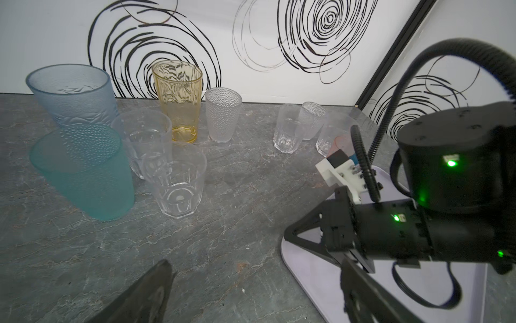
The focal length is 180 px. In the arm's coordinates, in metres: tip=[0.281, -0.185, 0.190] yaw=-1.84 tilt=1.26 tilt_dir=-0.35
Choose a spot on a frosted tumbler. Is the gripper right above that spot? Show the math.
Frosted tumbler: pixel (78, 156)
Where the gripper would land: (219, 319)
Error right in the picture ≈ -0.210 m
Error up in the picture ≈ 0.145 m
Picture right, in the arm's axes = (cos(yaw), sin(yaw)) = (cos(-1.84), sin(-1.84)) = (-0.266, -0.964)
Picture up, in the arm's axes = (-sin(yaw), cos(yaw)) = (0.964, -0.266)
Move = error right × picture right + error up × picture up = -0.210 × (-0.266, -0.964) + 0.145 × (0.964, -0.266) = (0.196, 0.164) m
Target = tip + move = (0.281, -0.185) + (0.196, 0.164) = (0.477, -0.021) m
Length of the move = √(0.196² + 0.164²) = 0.256 m
Lined up (within 0.02 m)? 0.256 ≥ 0.02, so no
